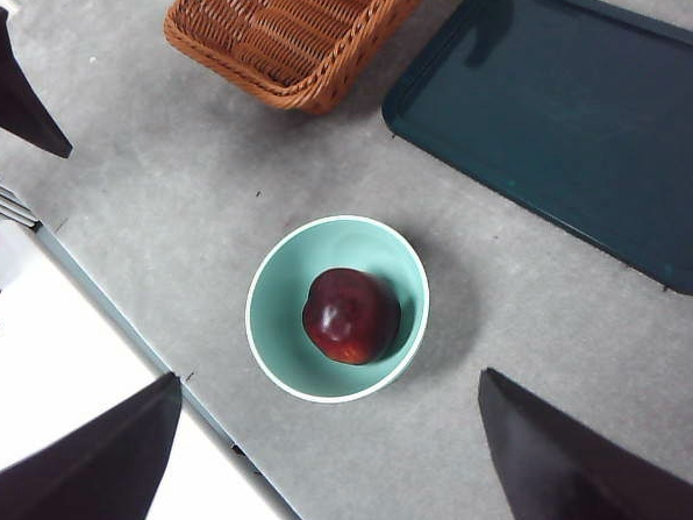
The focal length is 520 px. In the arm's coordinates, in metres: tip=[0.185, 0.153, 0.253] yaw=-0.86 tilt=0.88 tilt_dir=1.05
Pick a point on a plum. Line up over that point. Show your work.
Plum: at (350, 315)
Where the gripper would land: (469, 462)
Error right in the picture ≈ -0.053 m
Error up in the picture ≈ 0.078 m
Picture right, in the arm's axes = (cos(yaw), sin(yaw)) = (cos(-0.86), sin(-0.86)) = (0.652, -0.758)
Picture up, in the arm's axes = (-sin(yaw), cos(yaw)) = (0.758, 0.652)
Move = error right × picture right + error up × picture up = -0.053 × (0.652, -0.758) + 0.078 × (0.758, 0.652) = (0.025, 0.091) m
Target = tip + move = (0.185, 0.153) + (0.025, 0.091) = (0.210, 0.244) m
Length of the move = √(0.025² + 0.091²) = 0.094 m
Already lined up (within 0.02 m)? 0.094 ≥ 0.02, so no
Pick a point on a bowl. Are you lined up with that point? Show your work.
Bowl: at (280, 286)
Where the gripper would land: (469, 462)
Error right in the picture ≈ -0.108 m
Error up in the picture ≈ 0.110 m
Picture right, in the arm's axes = (cos(yaw), sin(yaw)) = (cos(-0.86), sin(-0.86)) = (0.652, -0.758)
Picture up, in the arm's axes = (-sin(yaw), cos(yaw)) = (0.758, 0.652)
Move = error right × picture right + error up × picture up = -0.108 × (0.652, -0.758) + 0.110 × (0.758, 0.652) = (0.013, 0.154) m
Target = tip + move = (0.185, 0.153) + (0.013, 0.154) = (0.198, 0.307) m
Length of the move = √(0.013² + 0.154²) = 0.155 m
Lined up (within 0.02 m)? 0.155 ≥ 0.02, so no
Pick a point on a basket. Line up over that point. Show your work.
Basket: at (287, 36)
Where the gripper would land: (469, 462)
Error right in the picture ≈ -0.121 m
Error up in the picture ≈ 0.361 m
Picture right, in the arm's axes = (cos(yaw), sin(yaw)) = (cos(-0.86), sin(-0.86)) = (0.652, -0.758)
Picture up, in the arm's axes = (-sin(yaw), cos(yaw)) = (0.758, 0.652)
Move = error right × picture right + error up × picture up = -0.121 × (0.652, -0.758) + 0.361 × (0.758, 0.652) = (0.195, 0.327) m
Target = tip + move = (0.185, 0.153) + (0.195, 0.327) = (0.380, 0.480) m
Length of the move = √(0.195² + 0.327²) = 0.381 m
Already lined up (within 0.02 m)? 0.381 ≥ 0.02, so no
